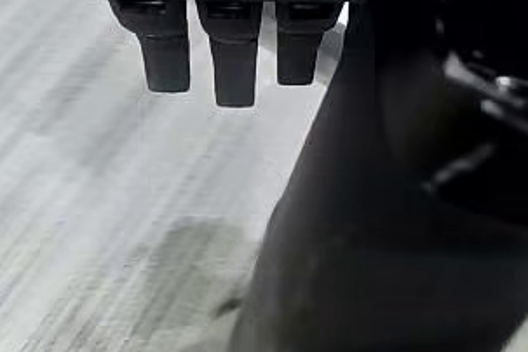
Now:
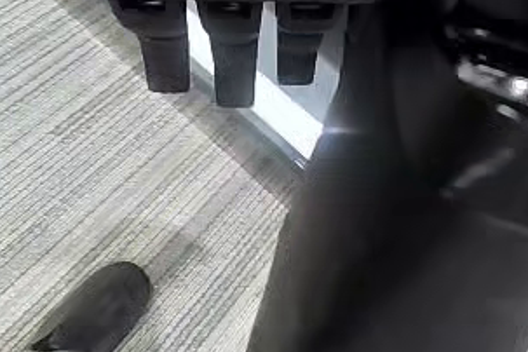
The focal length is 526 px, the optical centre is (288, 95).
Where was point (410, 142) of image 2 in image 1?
on the gripper
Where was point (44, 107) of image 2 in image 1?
out of view
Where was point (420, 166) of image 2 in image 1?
on the gripper
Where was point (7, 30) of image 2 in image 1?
out of view
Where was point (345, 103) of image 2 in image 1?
on the gripper
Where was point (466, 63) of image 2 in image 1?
on the gripper
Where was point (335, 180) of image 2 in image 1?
on the gripper
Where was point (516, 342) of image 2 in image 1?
on the gripper
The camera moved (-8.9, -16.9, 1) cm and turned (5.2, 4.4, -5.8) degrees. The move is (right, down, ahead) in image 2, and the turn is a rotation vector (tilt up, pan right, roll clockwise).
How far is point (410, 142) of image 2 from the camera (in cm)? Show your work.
Match in image 1: it moves with the camera, so can't triangulate
Depth ~ 6.6 cm
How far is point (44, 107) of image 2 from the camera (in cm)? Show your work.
Match in image 1: out of view, so can't triangulate
Depth ~ 58.2 cm
